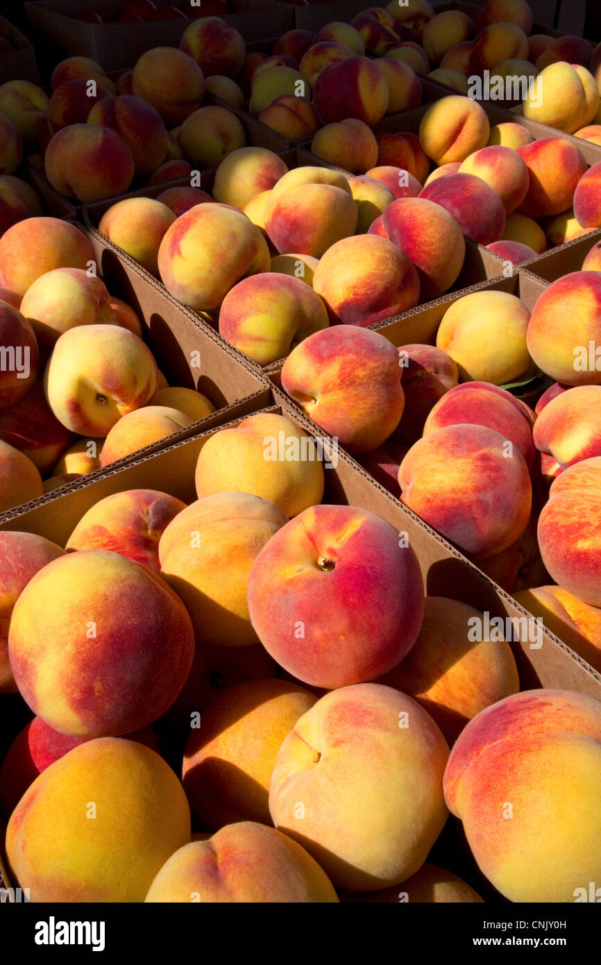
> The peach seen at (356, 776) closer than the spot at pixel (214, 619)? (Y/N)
Y
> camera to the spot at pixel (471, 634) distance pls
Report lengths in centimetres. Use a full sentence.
The distance between the lens and the spot at pixel (471, 634) is 40.8 cm.
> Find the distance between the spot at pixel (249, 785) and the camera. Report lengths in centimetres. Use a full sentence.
From the lens, the spot at pixel (249, 785) is about 38.0 cm away.
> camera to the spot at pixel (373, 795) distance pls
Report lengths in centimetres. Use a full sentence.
The depth of the spot at pixel (373, 795) is 33.6 cm.
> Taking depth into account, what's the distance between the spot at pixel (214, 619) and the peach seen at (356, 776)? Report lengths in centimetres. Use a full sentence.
The distance separating the spot at pixel (214, 619) and the peach seen at (356, 776) is roughly 10.9 cm.
